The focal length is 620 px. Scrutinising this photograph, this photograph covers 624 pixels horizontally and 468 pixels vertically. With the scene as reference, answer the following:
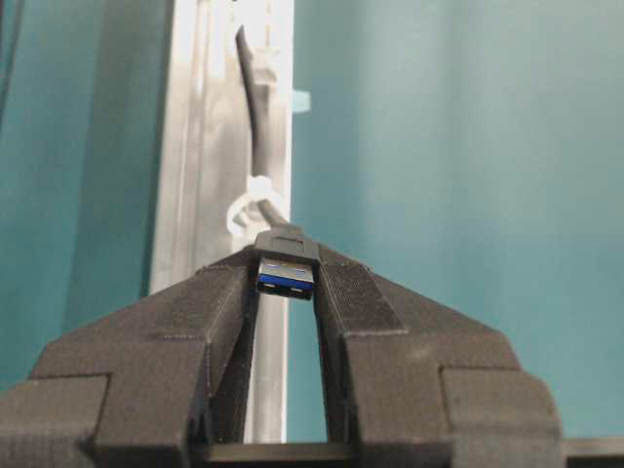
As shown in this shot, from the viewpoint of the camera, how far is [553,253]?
0.307 metres

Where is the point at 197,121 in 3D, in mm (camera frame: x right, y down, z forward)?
(-49, -52, 296)

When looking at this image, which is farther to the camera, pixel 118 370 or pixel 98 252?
pixel 98 252

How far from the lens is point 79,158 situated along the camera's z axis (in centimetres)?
31.0

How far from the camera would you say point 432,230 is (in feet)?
1.010

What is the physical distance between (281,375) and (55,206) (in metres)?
0.139

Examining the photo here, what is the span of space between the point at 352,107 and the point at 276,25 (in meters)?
0.057

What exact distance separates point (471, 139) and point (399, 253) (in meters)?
0.076

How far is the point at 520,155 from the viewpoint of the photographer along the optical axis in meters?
0.324

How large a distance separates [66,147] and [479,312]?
219 millimetres

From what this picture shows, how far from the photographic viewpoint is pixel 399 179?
1.037ft

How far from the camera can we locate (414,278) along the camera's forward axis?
0.299m

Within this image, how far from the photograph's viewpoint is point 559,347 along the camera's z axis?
0.291m

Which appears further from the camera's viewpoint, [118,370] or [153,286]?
[153,286]

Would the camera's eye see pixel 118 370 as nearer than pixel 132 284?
Yes

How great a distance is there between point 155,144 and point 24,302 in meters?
0.098

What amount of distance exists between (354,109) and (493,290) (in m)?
0.117

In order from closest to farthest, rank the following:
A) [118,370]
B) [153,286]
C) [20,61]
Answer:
[118,370], [153,286], [20,61]

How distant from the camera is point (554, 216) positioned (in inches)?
12.34

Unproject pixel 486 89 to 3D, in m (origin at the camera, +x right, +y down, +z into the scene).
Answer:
(0.101, -0.077, 0.337)

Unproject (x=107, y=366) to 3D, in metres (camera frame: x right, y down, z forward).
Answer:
(-0.026, 0.018, 0.083)

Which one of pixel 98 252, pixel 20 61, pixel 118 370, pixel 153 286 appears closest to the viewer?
pixel 118 370

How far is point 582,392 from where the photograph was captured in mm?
285
